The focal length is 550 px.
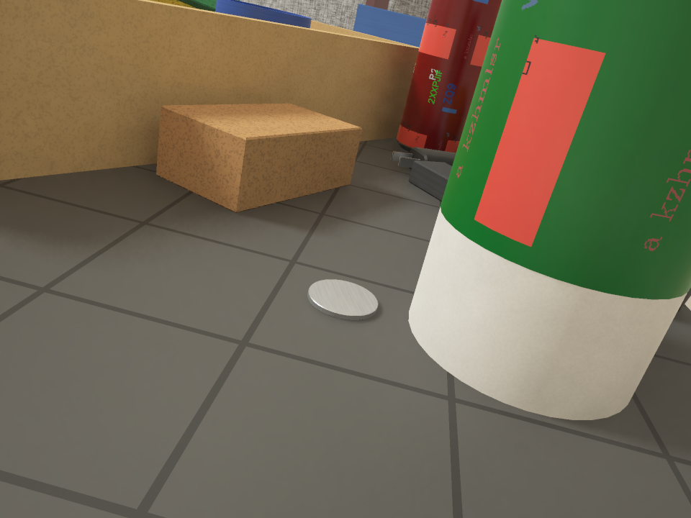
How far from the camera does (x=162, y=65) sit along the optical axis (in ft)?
0.85

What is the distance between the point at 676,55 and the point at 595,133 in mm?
21

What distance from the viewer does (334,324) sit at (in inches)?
6.84

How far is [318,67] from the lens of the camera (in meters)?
0.35

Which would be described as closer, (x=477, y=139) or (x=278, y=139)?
(x=477, y=139)

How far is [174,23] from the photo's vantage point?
256 millimetres

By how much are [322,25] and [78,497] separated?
19.44 inches

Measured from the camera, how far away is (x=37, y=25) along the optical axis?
20.8cm

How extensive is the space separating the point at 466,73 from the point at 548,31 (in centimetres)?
29.1

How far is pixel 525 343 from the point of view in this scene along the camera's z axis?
147 mm

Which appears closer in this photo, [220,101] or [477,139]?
[477,139]

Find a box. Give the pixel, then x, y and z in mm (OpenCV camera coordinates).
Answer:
(254, 152), at (-39, -46, 234)

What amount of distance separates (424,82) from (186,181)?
0.23 m

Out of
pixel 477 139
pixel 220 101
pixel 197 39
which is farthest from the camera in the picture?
pixel 220 101

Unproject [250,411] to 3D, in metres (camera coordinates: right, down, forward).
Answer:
(-0.023, 0.036, 0.130)

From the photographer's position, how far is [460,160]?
0.16 metres

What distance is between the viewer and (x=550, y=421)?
15.1cm

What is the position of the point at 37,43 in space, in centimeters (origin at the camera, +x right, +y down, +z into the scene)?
(-11.9, -8.3, 21.0)
